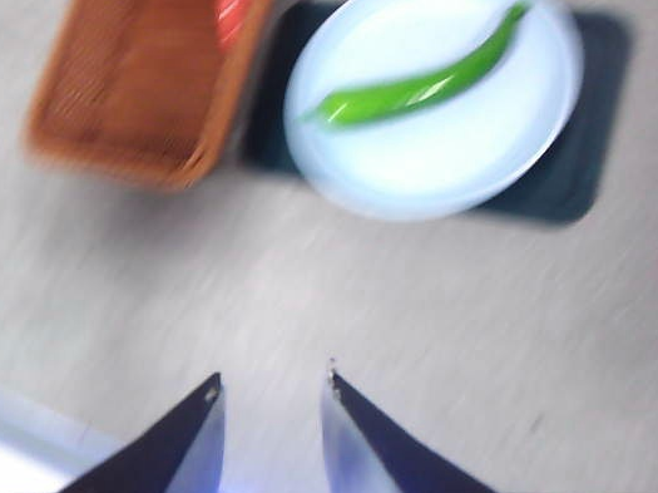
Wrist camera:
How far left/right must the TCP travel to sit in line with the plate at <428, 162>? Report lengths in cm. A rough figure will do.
right 11 cm

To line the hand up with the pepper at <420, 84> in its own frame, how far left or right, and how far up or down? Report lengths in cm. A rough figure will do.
right 10 cm; up 5 cm

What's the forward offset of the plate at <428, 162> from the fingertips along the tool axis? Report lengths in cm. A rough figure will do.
32 cm

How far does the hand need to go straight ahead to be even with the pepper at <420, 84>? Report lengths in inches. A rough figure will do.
13 in

